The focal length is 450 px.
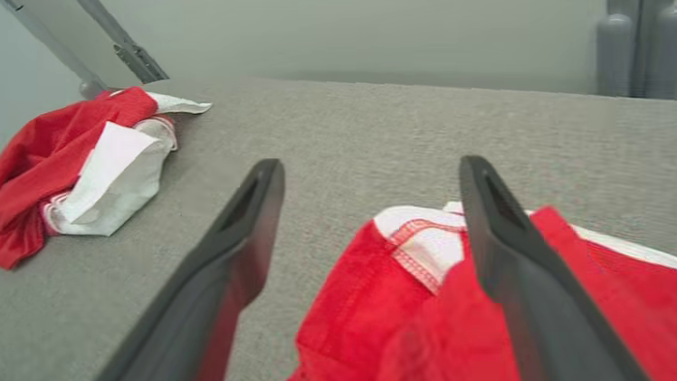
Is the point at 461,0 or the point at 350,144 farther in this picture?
the point at 461,0

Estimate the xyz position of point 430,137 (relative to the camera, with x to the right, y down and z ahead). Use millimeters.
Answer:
(63, -36, 298)

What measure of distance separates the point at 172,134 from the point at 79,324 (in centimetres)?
15.9

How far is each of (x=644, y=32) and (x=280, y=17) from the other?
47.8 centimetres

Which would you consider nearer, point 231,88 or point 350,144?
point 350,144

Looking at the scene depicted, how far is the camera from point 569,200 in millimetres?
236

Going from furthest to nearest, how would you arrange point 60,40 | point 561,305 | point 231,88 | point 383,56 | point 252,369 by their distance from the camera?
1. point 60,40
2. point 383,56
3. point 231,88
4. point 252,369
5. point 561,305

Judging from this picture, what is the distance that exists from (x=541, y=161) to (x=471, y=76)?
0.379 metres

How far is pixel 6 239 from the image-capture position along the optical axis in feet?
1.294

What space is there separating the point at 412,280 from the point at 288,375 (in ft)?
0.261

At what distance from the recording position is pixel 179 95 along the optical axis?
1.561 ft

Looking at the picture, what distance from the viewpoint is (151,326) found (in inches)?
2.76

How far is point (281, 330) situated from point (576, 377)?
211mm

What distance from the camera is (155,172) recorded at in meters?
0.371

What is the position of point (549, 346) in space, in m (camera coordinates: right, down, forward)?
(0.031, 0.023, 0.067)

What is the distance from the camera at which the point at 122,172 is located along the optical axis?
0.338 metres

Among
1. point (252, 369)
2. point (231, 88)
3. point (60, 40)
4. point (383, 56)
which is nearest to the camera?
point (252, 369)

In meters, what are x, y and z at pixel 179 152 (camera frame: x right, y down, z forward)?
(-0.139, -0.034, 0.397)

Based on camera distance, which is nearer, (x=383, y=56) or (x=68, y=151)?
(x=68, y=151)

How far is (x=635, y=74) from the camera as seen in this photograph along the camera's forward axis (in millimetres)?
497

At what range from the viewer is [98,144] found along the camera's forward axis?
0.348 metres

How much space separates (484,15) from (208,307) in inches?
20.85

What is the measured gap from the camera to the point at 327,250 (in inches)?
10.72
